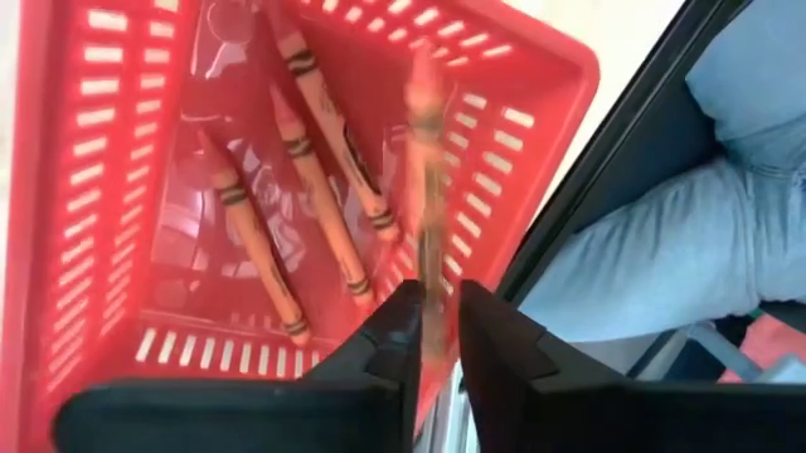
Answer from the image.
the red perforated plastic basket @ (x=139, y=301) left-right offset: 11 cm to the left
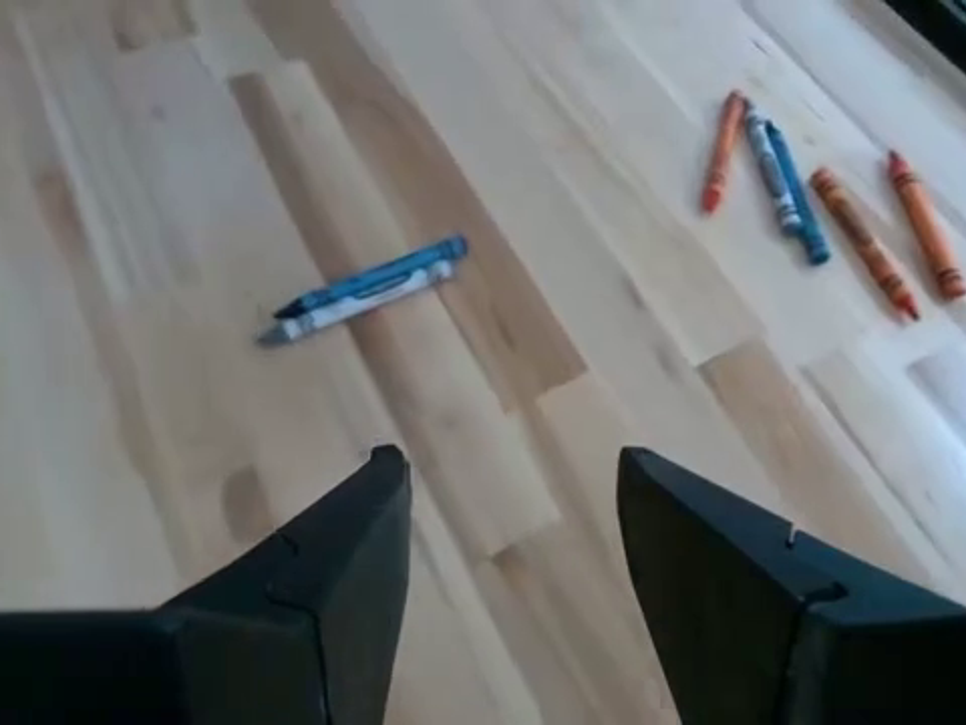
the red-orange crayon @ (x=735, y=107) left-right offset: 14 cm to the right
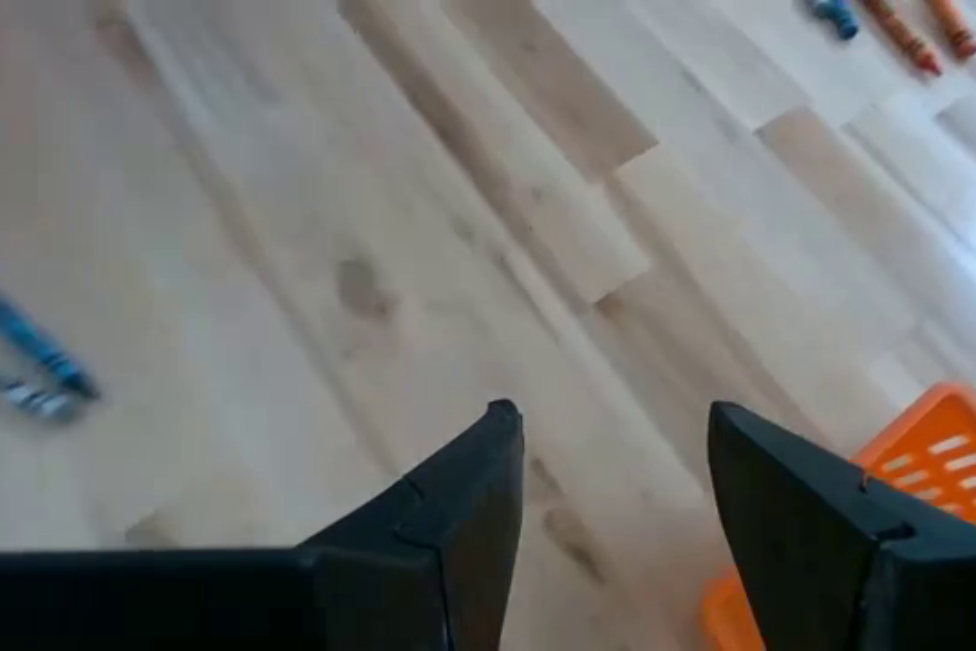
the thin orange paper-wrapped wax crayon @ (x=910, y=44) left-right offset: 17 cm to the right
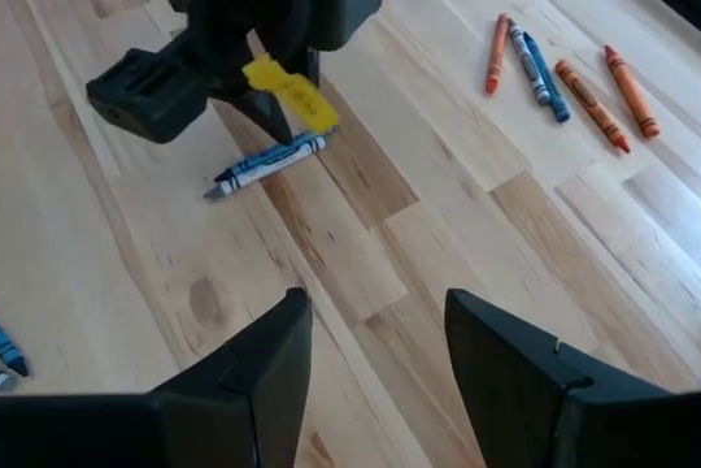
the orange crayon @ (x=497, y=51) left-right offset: 11 cm to the right
